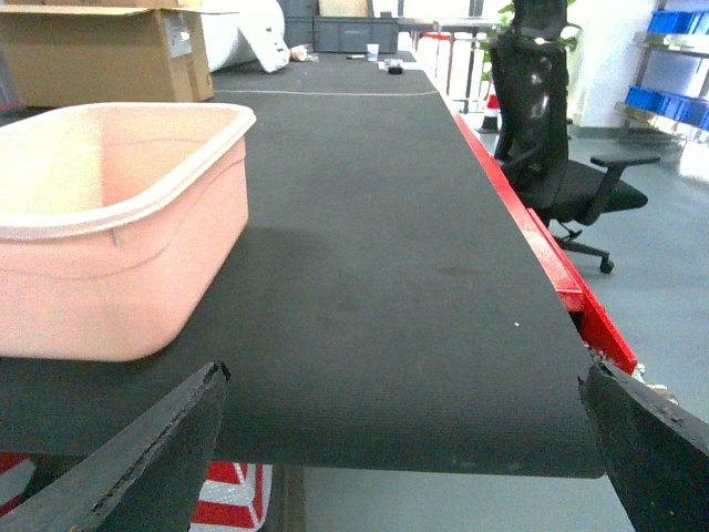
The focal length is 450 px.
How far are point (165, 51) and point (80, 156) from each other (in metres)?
0.792

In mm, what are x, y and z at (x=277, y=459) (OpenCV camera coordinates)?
(-62, 135, 326)

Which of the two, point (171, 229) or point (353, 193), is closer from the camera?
point (171, 229)

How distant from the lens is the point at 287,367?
37.1cm

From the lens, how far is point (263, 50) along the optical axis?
1924 millimetres

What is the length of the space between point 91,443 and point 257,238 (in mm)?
305

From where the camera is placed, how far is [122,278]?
304 mm

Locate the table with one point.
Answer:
[377, 255]

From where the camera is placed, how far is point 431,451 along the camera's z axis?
1.088ft

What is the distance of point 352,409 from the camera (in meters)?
0.344

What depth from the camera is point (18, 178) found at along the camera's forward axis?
17.55 inches

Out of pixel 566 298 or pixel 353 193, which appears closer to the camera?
pixel 566 298

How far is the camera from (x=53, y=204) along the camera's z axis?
487 millimetres

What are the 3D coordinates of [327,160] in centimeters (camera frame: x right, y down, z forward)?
(-6.8, -22.9, 87.4)

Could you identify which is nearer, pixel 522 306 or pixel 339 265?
pixel 522 306

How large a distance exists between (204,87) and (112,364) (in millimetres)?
1233

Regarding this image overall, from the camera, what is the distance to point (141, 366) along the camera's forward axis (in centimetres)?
36.6

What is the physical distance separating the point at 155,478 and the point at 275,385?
0.946 feet
